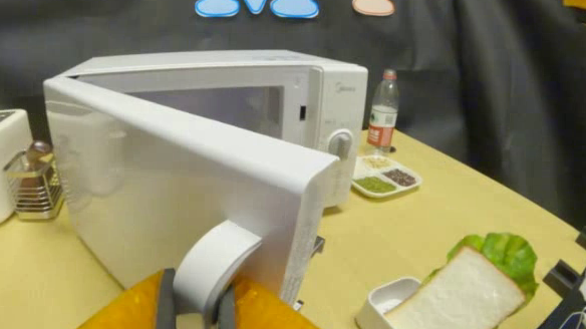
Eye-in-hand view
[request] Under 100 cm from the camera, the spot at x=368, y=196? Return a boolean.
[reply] true
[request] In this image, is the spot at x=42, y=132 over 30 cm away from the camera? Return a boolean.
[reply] true
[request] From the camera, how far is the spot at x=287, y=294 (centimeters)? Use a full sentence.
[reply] Looking through the camera, the spot at x=287, y=294 is about 14.4 cm away.
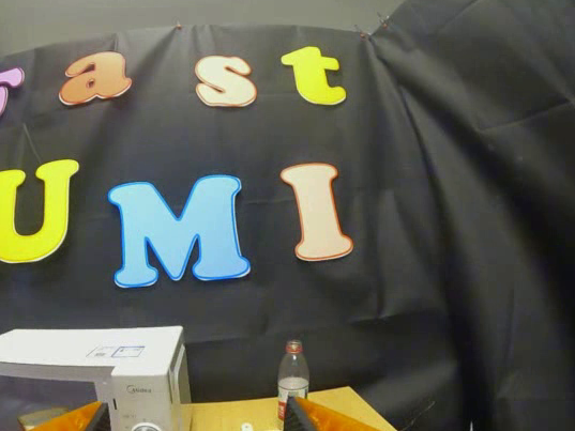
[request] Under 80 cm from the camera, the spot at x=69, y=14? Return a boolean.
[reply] false
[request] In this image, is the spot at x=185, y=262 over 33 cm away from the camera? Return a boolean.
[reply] true
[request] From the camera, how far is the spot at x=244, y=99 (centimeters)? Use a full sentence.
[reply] Looking through the camera, the spot at x=244, y=99 is about 94.9 cm away.
